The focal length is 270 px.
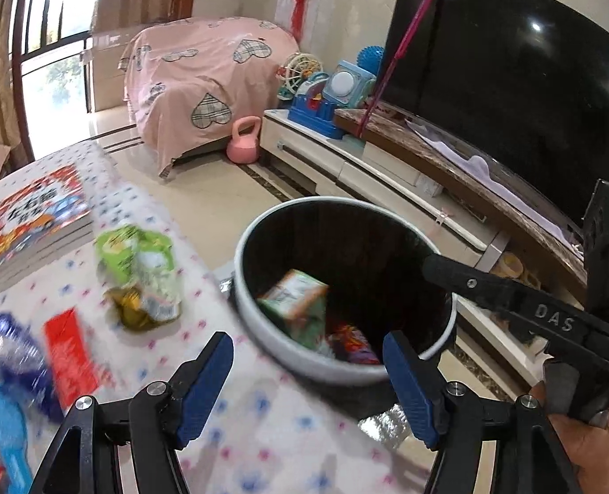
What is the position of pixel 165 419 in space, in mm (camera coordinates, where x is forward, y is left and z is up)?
(60, 41, -49)

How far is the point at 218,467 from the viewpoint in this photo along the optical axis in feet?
0.40

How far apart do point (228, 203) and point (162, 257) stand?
951mm

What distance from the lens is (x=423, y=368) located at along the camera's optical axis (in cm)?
8.3

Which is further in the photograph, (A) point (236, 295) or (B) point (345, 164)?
(B) point (345, 164)

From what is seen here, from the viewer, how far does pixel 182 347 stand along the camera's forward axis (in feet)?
0.58

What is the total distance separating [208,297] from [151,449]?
6.69 inches

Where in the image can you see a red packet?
[71, 358]

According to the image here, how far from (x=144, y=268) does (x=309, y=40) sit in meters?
1.50

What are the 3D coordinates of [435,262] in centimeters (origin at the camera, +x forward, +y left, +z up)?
(16.2, -8.4, -0.9)

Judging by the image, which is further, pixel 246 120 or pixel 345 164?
pixel 246 120

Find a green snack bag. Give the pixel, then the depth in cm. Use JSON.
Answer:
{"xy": [140, 262], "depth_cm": 19.6}

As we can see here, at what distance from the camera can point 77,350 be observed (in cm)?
11.5

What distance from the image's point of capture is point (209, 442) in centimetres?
13.3

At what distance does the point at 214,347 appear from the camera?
9.9cm

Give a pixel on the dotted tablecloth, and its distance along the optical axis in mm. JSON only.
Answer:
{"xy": [273, 474], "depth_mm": 123}

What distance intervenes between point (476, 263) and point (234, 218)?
2.910 feet

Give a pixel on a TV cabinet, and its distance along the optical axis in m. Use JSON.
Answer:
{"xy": [363, 160], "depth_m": 0.937}

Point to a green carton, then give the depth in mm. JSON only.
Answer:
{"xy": [296, 302], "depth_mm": 215}

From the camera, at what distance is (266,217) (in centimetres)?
26.2

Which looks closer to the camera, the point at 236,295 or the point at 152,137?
the point at 236,295

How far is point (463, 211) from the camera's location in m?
0.79

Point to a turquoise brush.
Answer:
[5, 434]
